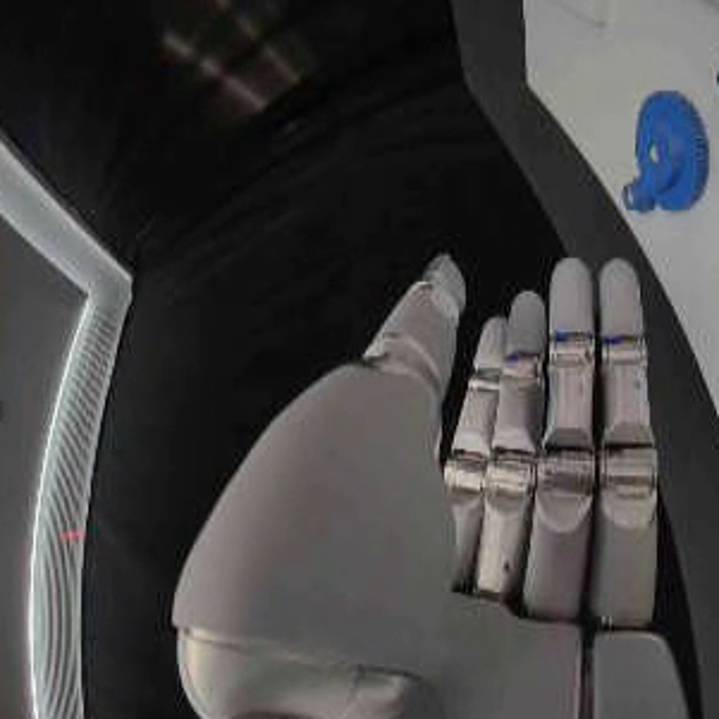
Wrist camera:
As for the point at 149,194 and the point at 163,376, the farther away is the point at 149,194.
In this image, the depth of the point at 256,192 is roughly 1.27 m.
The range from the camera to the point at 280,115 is 1.17 m.
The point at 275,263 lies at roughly 1.02 m from the camera.
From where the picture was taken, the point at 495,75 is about 0.42 m away.
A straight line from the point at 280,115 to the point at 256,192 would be 0.26 m long.
